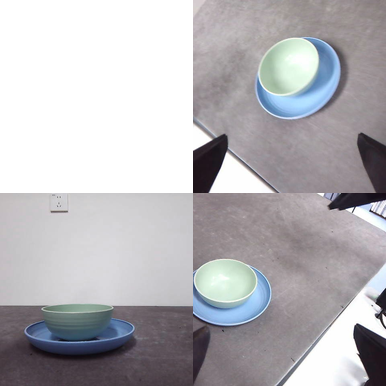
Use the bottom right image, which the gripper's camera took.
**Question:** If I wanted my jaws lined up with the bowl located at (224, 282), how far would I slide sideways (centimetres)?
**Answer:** left 15.2 centimetres

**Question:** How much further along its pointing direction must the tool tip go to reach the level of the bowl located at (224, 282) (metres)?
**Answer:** 0.370 metres

